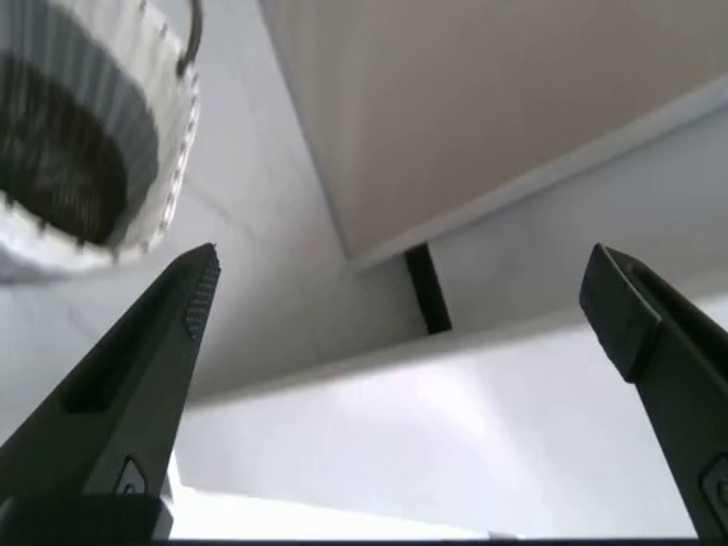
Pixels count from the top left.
Q1. Give me the depth of the point at (480,131).
A1. 98.8 centimeters

Q2. How far is the point at (37,65) from where the picture was taken?
A2. 77.9 centimeters

Q3. Depth of the point at (663,135) from the viewer?
A3. 81.4 centimeters

Q4. Quick one: the point at (422,263) or the point at (675,229), which is farther out from the camera?
A4. the point at (422,263)

Q5. Could you estimate how far the point at (310,229) is from the camera?
A5. 123.6 centimeters

Q6. Please report the distance between the lens and the point at (654,187).
A6. 84.9 centimeters

Q7. How far off is the point at (480,131) from the point at (663,135)?
A7. 32.6 centimeters

